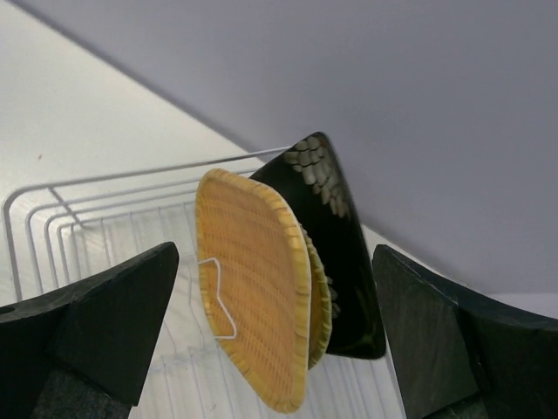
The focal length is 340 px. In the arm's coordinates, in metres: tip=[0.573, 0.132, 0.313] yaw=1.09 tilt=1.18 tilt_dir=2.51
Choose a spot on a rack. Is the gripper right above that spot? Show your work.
Rack: at (72, 229)
Going straight down, the gripper lands at: (209, 283)
Error right in the picture: about -0.150 m
Error up in the picture: about 0.059 m
Picture right, in the arm's axes = (cos(yaw), sin(yaw)) = (cos(1.09), sin(1.09)) = (0.462, 0.887)
Picture up, in the arm's axes = (-sin(yaw), cos(yaw)) = (-0.887, 0.462)
Move = error right * picture right + error up * picture up = -0.150 * (0.462, 0.887) + 0.059 * (-0.887, 0.462) = (-0.122, -0.106) m
Target = tip + move = (0.573, 0.132) + (-0.122, -0.106) = (0.451, 0.026) m
Length of the move = sqrt((-0.122)^2 + (-0.106)^2) = 0.162 m
Lined up (within 0.02 m)? 0.162 >= 0.02, so no
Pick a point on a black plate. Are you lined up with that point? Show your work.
Black plate: at (307, 176)
Going straight down, the gripper lands at: (209, 283)
Error right in the picture: about 0.064 m
Error up in the picture: about 0.085 m
Picture right, in the arm's axes = (cos(yaw), sin(yaw)) = (cos(1.09), sin(1.09)) = (0.462, 0.887)
Picture up, in the arm's axes = (-sin(yaw), cos(yaw)) = (-0.887, 0.462)
Move = error right * picture right + error up * picture up = 0.064 * (0.462, 0.887) + 0.085 * (-0.887, 0.462) = (-0.046, 0.096) m
Target = tip + move = (0.573, 0.132) + (-0.046, 0.096) = (0.527, 0.228) m
Length of the move = sqrt((-0.046)^2 + 0.096^2) = 0.106 m
Lined up (within 0.02 m)? 0.106 >= 0.02, so no
